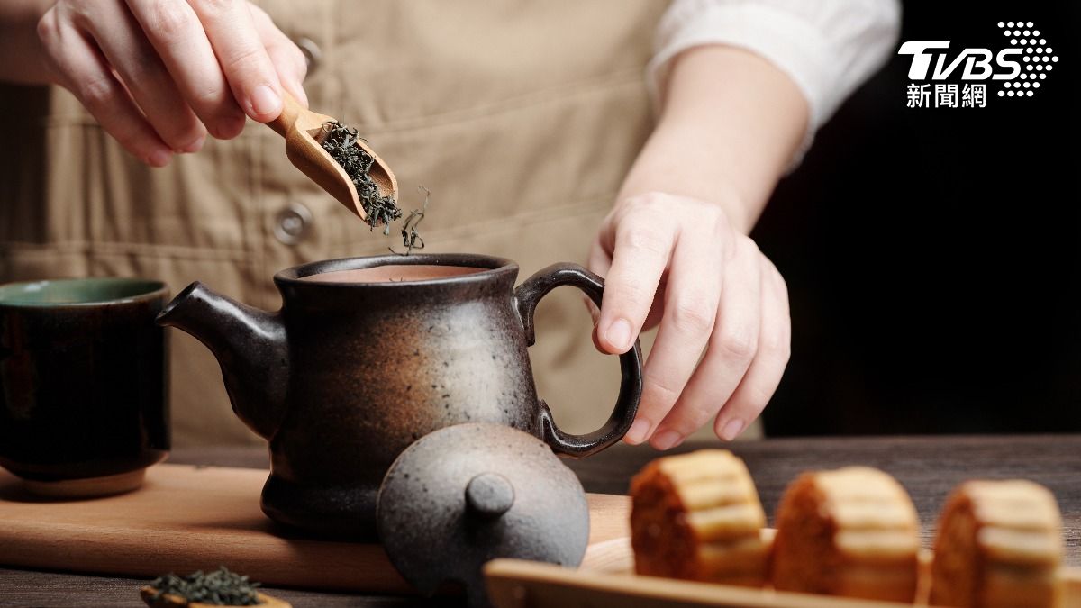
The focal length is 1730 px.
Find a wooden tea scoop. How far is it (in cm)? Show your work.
Location: (185, 603)
Opposite edges: (142, 598), (290, 604)
Apparent size = √((290 - 142)² + (604 - 598)²) = 148 px
Actual size ≈ 5.0 cm
Depth = focal length × actual size / apparent size = 1730 × 5.0 / 148 = 58.4 cm
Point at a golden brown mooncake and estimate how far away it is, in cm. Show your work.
Location: (698, 521)
Opposite edges: (638, 474), (766, 570)
Apparent size = √((766 - 638)² + (570 - 474)²) = 160 px
Actual size ≈ 5.0 cm
Depth = focal length × actual size / apparent size = 1730 × 5.0 / 160 = 54.1 cm
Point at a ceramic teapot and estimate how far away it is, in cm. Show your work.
Location: (385, 371)
Opposite edges: (229, 391), (638, 345)
Apparent size = √((638 - 229)² + (391 - 345)²) = 412 px
Actual size ≈ 15.4 cm
Depth = focal length × actual size / apparent size = 1730 × 15.4 / 412 = 64.7 cm
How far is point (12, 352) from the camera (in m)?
0.708
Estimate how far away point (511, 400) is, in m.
0.651
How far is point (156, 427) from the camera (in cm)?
73.6
